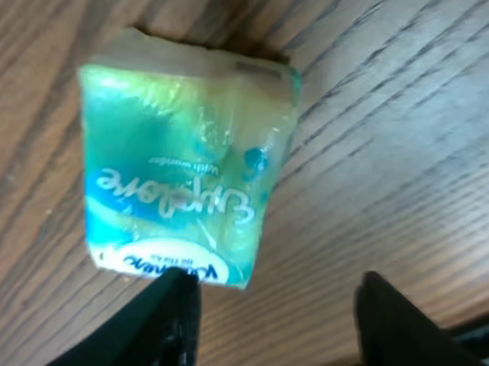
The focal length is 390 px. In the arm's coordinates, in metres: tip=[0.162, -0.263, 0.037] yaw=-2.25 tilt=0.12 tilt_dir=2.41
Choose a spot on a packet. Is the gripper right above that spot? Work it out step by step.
Packet: pixel (191, 106)
Going straight down, the gripper lands at: (271, 229)
Gap right in the image ≈ -0.018 m
Gap up in the image ≈ 0.040 m
Image right, in the arm's axes = (cos(yaw), sin(yaw)) = (cos(-2.25), sin(-2.25)) = (-0.628, -0.778)
Image up, in the arm's axes = (-sin(yaw), cos(yaw)) = (0.778, -0.628)
Move = gap right × image right + gap up × image up = -0.018 × (-0.628, -0.778) + 0.040 × (0.778, -0.628) = (0.042, -0.011) m
Target = tip + move = (0.162, -0.263) + (0.042, -0.011) = (0.204, -0.274) m
Length of the move = √(0.042² + (-0.011)²) = 0.043 m
Lined up (within 0.02 m)? 0.043 ≥ 0.02, so no
